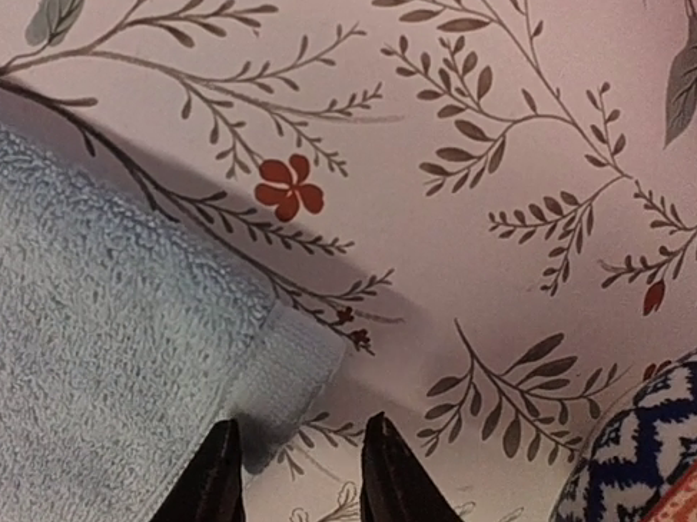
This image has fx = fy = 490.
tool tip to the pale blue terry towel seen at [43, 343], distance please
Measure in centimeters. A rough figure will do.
That's about 6 centimeters.
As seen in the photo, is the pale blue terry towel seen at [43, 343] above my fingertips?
Yes.
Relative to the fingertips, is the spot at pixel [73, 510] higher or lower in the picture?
In the picture, the spot at pixel [73, 510] appears lower than the fingertips.
